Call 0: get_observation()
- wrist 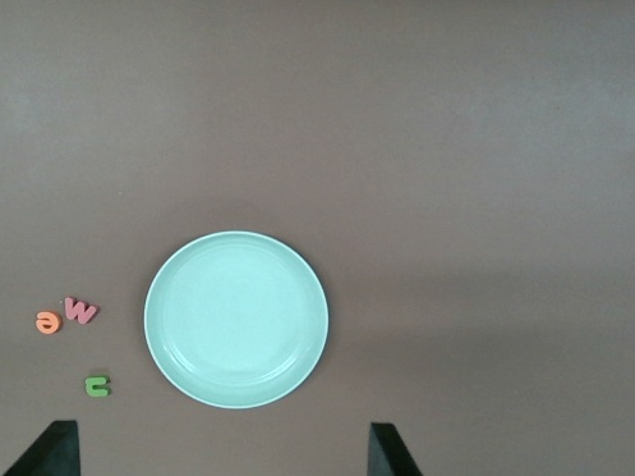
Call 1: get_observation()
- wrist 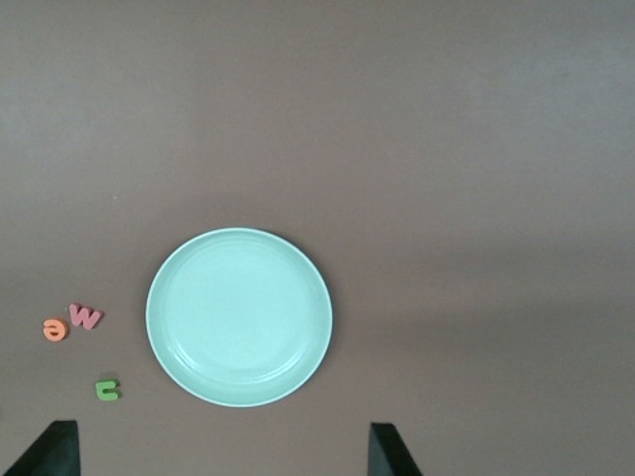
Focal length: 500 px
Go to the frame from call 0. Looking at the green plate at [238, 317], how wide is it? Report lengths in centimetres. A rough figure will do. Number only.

20

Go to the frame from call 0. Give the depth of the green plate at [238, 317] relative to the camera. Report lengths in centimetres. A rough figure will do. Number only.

56

